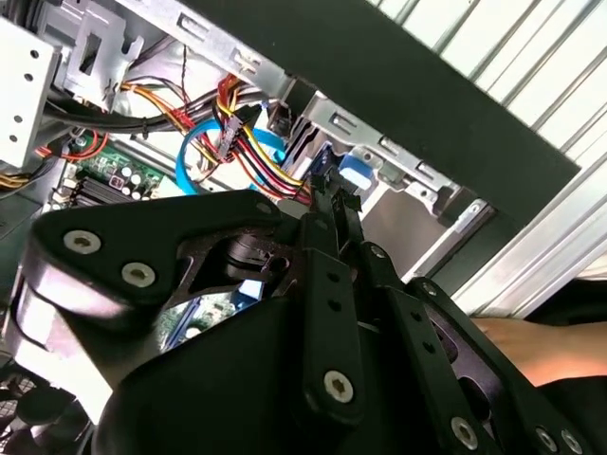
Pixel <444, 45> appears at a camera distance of 30 cm.
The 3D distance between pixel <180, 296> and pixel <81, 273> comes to 3 cm.
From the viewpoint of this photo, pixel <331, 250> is 11 cm away.
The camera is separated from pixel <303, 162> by 19 cm.
